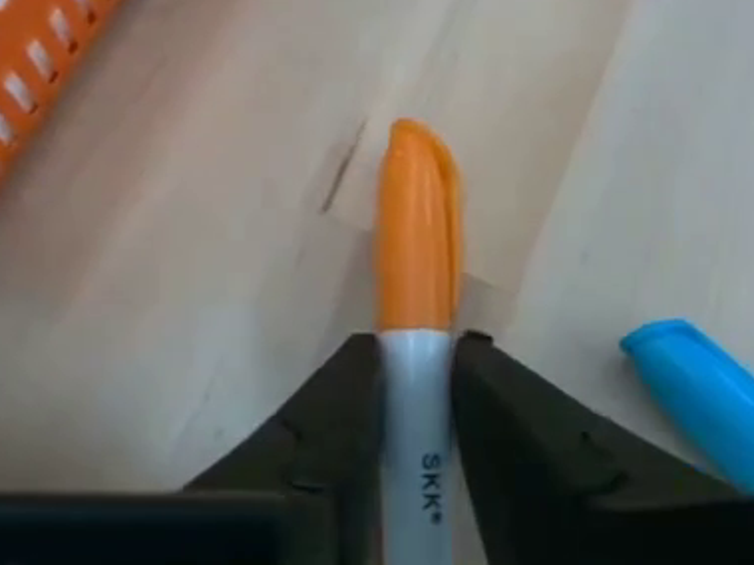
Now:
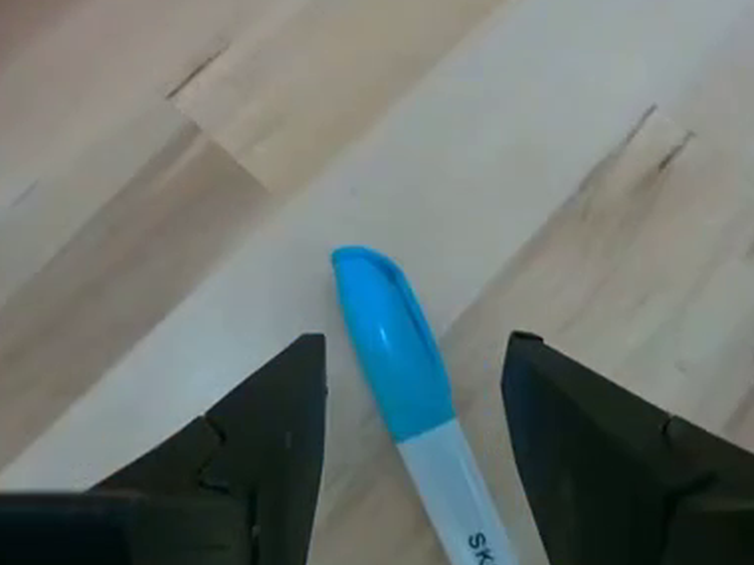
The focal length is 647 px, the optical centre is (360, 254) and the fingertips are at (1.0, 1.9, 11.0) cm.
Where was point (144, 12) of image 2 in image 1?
[246, 118]
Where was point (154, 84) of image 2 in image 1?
[300, 197]
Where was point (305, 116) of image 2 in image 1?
[489, 176]
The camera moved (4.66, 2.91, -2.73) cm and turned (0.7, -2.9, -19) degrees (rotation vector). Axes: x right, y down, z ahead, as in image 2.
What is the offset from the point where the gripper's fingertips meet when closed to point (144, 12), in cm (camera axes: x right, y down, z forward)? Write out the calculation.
Match in image 1: (246, 118)
Lens distortion: small
Without the rotation = (246, 118) rotated by (-0.7, 2.9, 19) degrees = (328, 103)
Parallax in x = 328 − 144 = 184 px
Pixels from centre = 328 − 360 = -32 px
Depth = (focal length × move right − pixels from centre × move ahead) / parallax = (647 × 4.66 − (-32) × (-2.73)) / 184 = (3015.02 − 87.36) / 184 = 2927.66 / 184 = 15.9 cm
Right of the camera = (x − centre x) × depth / focal length = (144 − 360) × 15.9 / 647 = -5.3 cm
Down from the camera = (y − centre y) × depth / focal length = (12 − 254) × 15.9 / 647 = -5.9 cm
From the fingertips = (right, down, depth) − fingertips = (-5.3, -5.9, 15.9) − (1.0, 1.9, 11.0) = (-6.3, -7.8, 4.9) cm
Between the fingers? no
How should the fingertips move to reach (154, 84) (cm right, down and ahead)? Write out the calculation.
Match in image 1: (300, 197)
Lens distortion: small
Without the rotation = (300, 197) rotated by (-0.7, 2.9, 19) degrees = (353, 194)
Parallax in x = 353 − 154 = 199 px
Pixels from centre = 353 − 360 = -7 px
Depth = (focal length × move right − pixels from centre × move ahead) / parallax = (647 × 4.66 − (-7) × (-2.73)) / 199 = (3015.02 − 19.11) / 199 = 2995.91 / 199 = 15.1 cm
Right of the camera = (x − centre x) × depth / focal length = (154 − 360) × 15.1 / 647 = -4.8 cm
Down from the camera = (y − centre y) × depth / focal length = (84 − 254) × 15.1 / 647 = -4.0 cm
From the fingertips = (right, down, depth) − fingertips = (-4.8, -4.0, 15.1) − (1.0, 1.9, 11.0) = (-5.8, -5.9, 4.1) cm
Between the fingers? no
